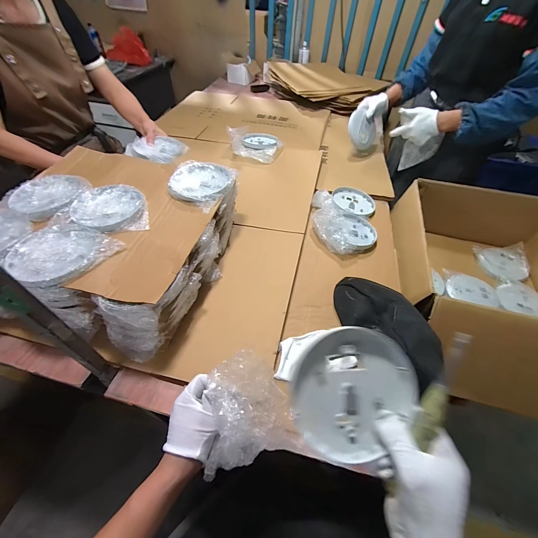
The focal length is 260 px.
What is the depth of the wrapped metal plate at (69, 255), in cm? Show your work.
Edge pixels: (0, 263), (123, 245)
Actual size ≈ 22.0 cm
Size in pixels = √((123 − 0)² + (263 − 245)²) = 124 px
Distance = focal length × actual size / size in pixels = 260 × 22.0 / 124 = 46.1 cm
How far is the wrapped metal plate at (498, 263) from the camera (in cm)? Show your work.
Edge pixels: (477, 262), (528, 262)
Actual size ≈ 16.7 cm
Size in pixels = 528 − 477 = 51 px
Distance = focal length × actual size / size in pixels = 260 × 16.7 / 51 = 85.1 cm
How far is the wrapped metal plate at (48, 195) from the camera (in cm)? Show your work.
Edge pixels: (6, 202), (90, 185)
Actual size ≈ 18.5 cm
Size in pixels = √((90 − 6)² + (202 − 185)²) = 86 px
Distance = focal length × actual size / size in pixels = 260 × 18.5 / 86 = 55.9 cm
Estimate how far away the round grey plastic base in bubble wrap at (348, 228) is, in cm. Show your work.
Edge pixels: (312, 224), (376, 242)
Actual size ≈ 18.5 cm
Size in pixels = √((376 − 312)² + (242 − 224)²) = 66 px
Distance = focal length × actual size / size in pixels = 260 × 18.5 / 66 = 72.9 cm
